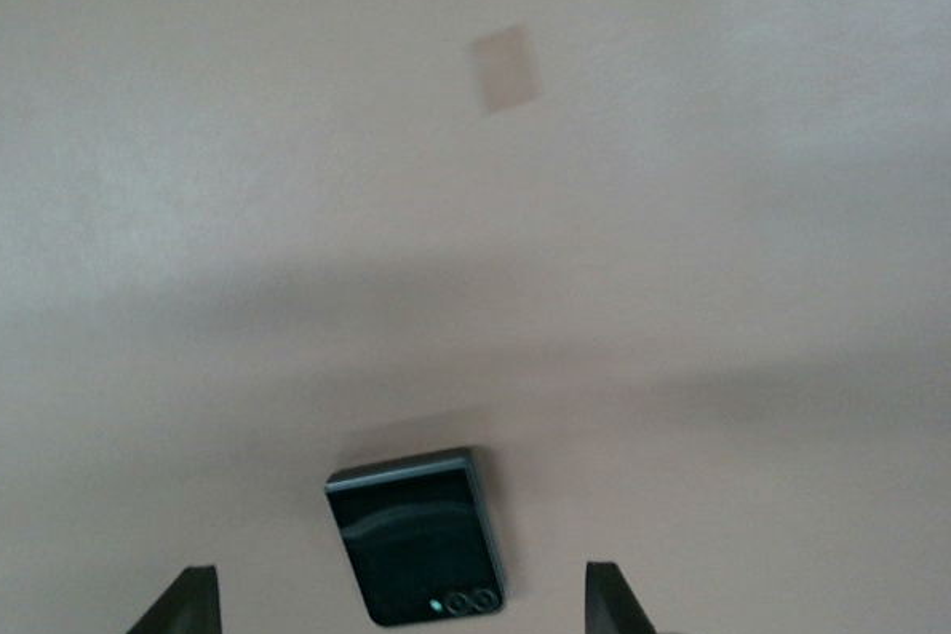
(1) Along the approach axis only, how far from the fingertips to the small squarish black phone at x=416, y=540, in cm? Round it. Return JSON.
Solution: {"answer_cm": 13}
